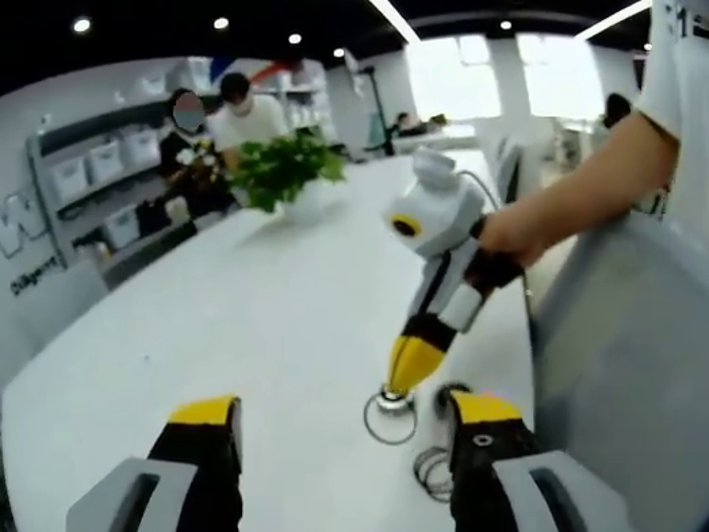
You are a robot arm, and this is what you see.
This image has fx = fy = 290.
> I need to know which is nearer the camera, the spot at pixel (403,130) or the potted plant at (279,168).
A: the potted plant at (279,168)
B: the spot at pixel (403,130)
A
> Now find how far the spot at pixel (471,84) is from the potted plant at (279,168).
A: 153 cm
B: 223 cm
C: 327 cm
D: 479 cm
D
> Tell me the depth offset from the spot at pixel (213,75) to the spot at pixel (540,76).
A: 15 cm
B: 41 cm
C: 68 cm
D: 25 cm
C
> What distance separates the spot at pixel (114,255) from the spot at pixel (213,75)?
A: 66 cm
B: 161 cm
C: 252 cm
D: 103 cm
C
> How far does the camera sit from the spot at pixel (449,37)?
A: 193 cm
B: 687 cm
C: 364 cm
D: 102 cm
C
> What's the depth to the spot at pixel (173,266)?
A: 83 cm
B: 58 cm
A
